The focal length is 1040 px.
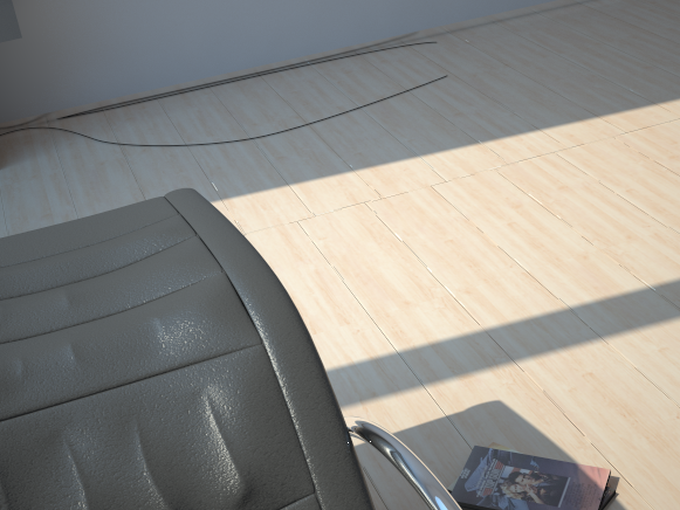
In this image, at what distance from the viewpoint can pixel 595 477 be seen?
222 centimetres

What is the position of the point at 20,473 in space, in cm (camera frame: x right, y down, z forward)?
(-47, 32, 154)

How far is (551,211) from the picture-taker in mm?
3395

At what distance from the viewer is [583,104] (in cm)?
417

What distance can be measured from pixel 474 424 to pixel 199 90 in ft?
9.35

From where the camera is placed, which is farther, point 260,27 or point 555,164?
point 260,27

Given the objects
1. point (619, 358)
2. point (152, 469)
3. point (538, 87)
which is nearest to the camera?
point (152, 469)

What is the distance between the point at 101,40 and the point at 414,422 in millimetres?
2847

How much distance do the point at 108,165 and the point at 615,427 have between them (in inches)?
98.7

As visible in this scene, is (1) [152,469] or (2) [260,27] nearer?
(1) [152,469]

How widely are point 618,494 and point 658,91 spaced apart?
242 centimetres

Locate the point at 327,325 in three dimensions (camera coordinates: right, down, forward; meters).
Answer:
(-0.04, 0.20, 2.95)

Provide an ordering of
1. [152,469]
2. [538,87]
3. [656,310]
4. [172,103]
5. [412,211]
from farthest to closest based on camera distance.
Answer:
[172,103], [538,87], [412,211], [656,310], [152,469]

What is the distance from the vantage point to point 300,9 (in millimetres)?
4924

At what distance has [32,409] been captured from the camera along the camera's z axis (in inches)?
63.5

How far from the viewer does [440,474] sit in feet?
7.67

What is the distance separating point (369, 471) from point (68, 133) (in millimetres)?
2734

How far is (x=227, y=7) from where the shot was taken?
4.81 m

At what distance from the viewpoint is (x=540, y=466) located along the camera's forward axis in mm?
2278

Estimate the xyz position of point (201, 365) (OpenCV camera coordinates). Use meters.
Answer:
(-0.22, 0.18, 1.66)

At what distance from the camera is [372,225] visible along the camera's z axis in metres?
3.46

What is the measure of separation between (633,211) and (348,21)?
216cm

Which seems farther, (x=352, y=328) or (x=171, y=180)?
(x=171, y=180)
